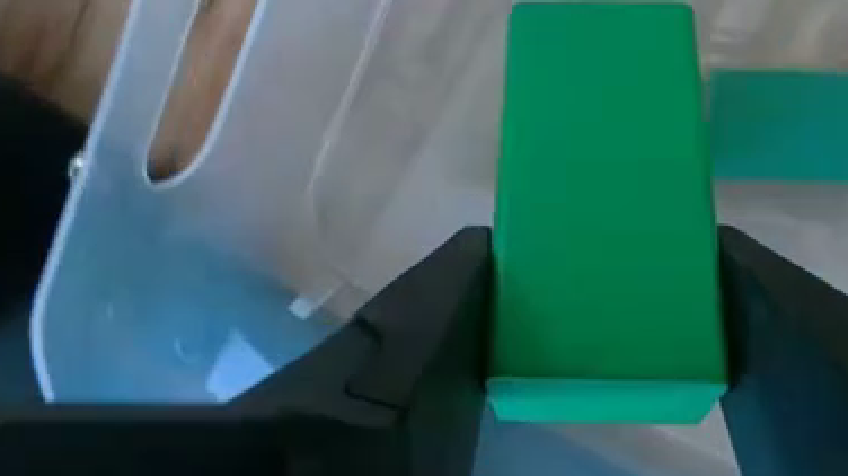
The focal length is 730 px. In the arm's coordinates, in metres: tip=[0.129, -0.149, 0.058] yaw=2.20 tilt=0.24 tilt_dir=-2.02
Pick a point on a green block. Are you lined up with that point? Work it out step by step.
Green block: at (603, 208)
Spot straight below the gripper: (603, 264)
Offset right in the image ≈ 0.000 m
Offset up in the image ≈ 0.011 m
Image right, in the arm's axes = (cos(yaw), sin(yaw)) = (cos(2.20), sin(2.20)) = (-0.589, 0.808)
Image up, in the arm's axes = (-sin(yaw), cos(yaw)) = (-0.808, -0.589)
Move = offset right × image right + offset up × image up = 0.000 × (-0.589, 0.808) + 0.011 × (-0.808, -0.589) = (-0.009, -0.006) m
Goal = tip + move = (0.129, -0.149) + (-0.009, -0.006) = (0.120, -0.155) m
Length of the move = √((-0.009)² + (-0.006)²) = 0.011 m
Lined up (within 0.02 m)? 0.011 < 0.02, so yes
